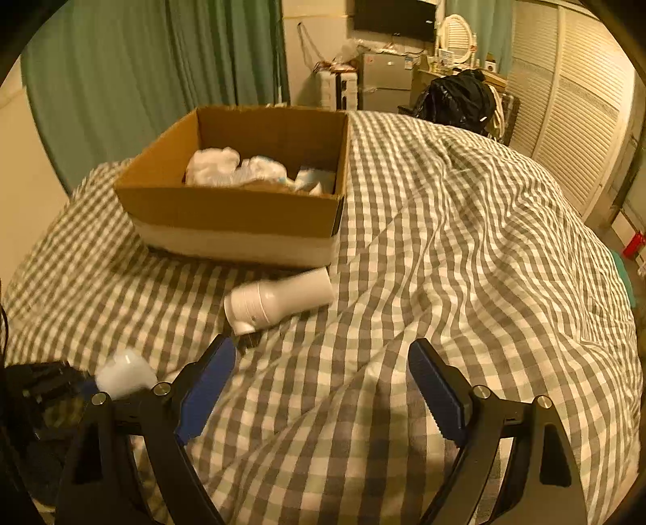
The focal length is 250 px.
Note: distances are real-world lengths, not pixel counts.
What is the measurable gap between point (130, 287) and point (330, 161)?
305 mm

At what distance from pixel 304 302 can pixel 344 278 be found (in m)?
0.05

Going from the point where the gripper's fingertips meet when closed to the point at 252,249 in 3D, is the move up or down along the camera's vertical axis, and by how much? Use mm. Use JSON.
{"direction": "up", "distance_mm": 55}

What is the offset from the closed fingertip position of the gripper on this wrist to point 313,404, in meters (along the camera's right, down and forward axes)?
(-0.008, 0.057, 0.025)

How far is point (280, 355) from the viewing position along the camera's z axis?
0.678ft

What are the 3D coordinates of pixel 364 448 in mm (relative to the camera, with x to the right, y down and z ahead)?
(20, 87, 97)

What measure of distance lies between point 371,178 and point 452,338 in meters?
0.24

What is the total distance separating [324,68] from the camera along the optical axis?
1.40m

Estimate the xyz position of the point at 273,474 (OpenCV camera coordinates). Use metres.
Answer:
(-0.027, 0.110, 0.098)

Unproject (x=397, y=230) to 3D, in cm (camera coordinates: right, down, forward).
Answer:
(8.1, -4.3, 26.0)

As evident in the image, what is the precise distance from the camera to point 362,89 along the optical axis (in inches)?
57.54

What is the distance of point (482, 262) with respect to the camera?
0.23m

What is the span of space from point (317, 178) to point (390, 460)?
12.35 inches

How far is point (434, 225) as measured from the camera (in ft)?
0.86

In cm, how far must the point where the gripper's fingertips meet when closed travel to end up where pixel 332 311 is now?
9.5

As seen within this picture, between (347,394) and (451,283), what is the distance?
0.463 feet

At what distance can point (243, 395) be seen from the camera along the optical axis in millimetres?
172

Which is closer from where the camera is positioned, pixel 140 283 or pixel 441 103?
pixel 140 283

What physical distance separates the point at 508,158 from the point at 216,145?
24.34 inches

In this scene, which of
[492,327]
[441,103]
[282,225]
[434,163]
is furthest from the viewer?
[441,103]

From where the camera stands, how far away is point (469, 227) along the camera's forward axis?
0.852 feet

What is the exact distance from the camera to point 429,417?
103mm

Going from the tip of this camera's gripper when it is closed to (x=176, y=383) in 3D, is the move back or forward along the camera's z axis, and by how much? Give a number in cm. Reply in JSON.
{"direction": "back", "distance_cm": 6.0}

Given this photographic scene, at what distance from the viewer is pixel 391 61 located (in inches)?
50.92

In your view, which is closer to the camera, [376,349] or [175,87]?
[376,349]

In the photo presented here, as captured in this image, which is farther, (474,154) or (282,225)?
(474,154)

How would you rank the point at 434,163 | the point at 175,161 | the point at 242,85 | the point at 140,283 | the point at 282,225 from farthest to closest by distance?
the point at 242,85, the point at 434,163, the point at 175,161, the point at 140,283, the point at 282,225
